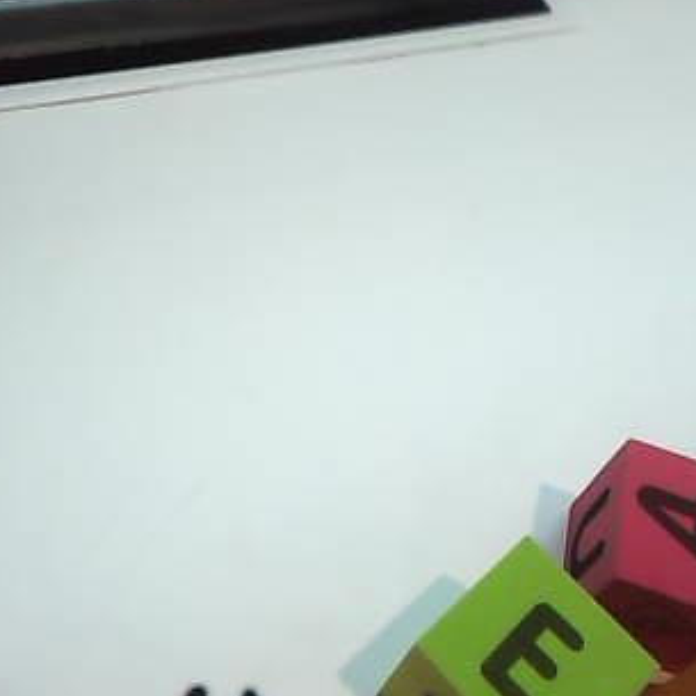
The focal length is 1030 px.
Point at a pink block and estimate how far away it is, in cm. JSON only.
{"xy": [674, 535], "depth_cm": 31.9}
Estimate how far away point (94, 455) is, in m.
0.35
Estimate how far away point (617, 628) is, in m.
0.30
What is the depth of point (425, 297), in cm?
42.3
